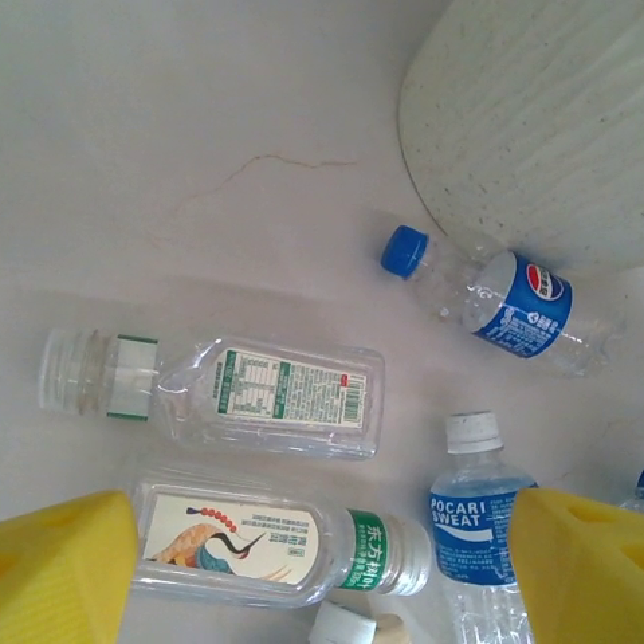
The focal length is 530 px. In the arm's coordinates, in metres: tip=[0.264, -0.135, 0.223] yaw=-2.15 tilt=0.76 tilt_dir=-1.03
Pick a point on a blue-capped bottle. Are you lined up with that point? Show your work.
Blue-capped bottle: pixel (507, 301)
Spot straight below the gripper: (193, 473)
Offset right in the image ≈ 0.178 m
Offset up in the image ≈ 0.091 m
Image right, in the arm's axes = (cos(yaw), sin(yaw)) = (cos(-2.15), sin(-2.15)) = (-0.547, -0.837)
Image up, in the arm's axes = (-sin(yaw), cos(yaw)) = (0.837, -0.547)
Move = offset right · image right + offset up · image up = 0.178 · (-0.547, -0.837) + 0.091 · (0.837, -0.547) = (-0.021, -0.199) m
Goal = tip + move = (0.264, -0.135) + (-0.021, -0.199) = (0.243, -0.334) m
Distance to move = √((-0.021)² + (-0.199)²) = 0.200 m
Lined up (within 0.02 m)? 0.200 ≥ 0.02, so no
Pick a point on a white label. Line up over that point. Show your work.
White label: pixel (256, 542)
Spot straight below the gripper: (193, 473)
Offset right in the image ≈ 0.028 m
Offset up in the image ≈ -0.030 m
Image right, in the arm's axes = (cos(yaw), sin(yaw)) = (cos(-2.15), sin(-2.15)) = (-0.547, -0.837)
Image up, in the arm's axes = (-sin(yaw), cos(yaw)) = (0.837, -0.547)
Move = offset right · image right + offset up · image up = 0.028 · (-0.547, -0.837) + (-0.030) · (0.837, -0.547) = (-0.040, -0.007) m
Goal = tip + move = (0.264, -0.135) + (-0.040, -0.007) = (0.224, -0.142) m
Distance to move = √((-0.040)² + (-0.007)²) = 0.041 m
Lined up before the move (within 0.02 m)? 0.041 ≥ 0.02, so no
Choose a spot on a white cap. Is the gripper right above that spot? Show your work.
White cap: pixel (471, 432)
Spot straight below the gripper: (193, 473)
Offset right in the image ≈ 0.153 m
Offset up in the image ≈ 0.016 m
Image right, in the arm's axes = (cos(yaw), sin(yaw)) = (cos(-2.15), sin(-2.15)) = (-0.547, -0.837)
Image up, in the arm's axes = (-sin(yaw), cos(yaw)) = (0.837, -0.547)
Move = offset right · image right + offset up · image up = 0.153 · (-0.547, -0.837) + 0.016 · (0.837, -0.547) = (-0.070, -0.137) m
Goal = tip + move = (0.264, -0.135) + (-0.070, -0.137) = (0.194, -0.272) m
Distance to move = √((-0.070)² + (-0.137)²) = 0.154 m
Lined up (within 0.02 m)? 0.154 ≥ 0.02, so no
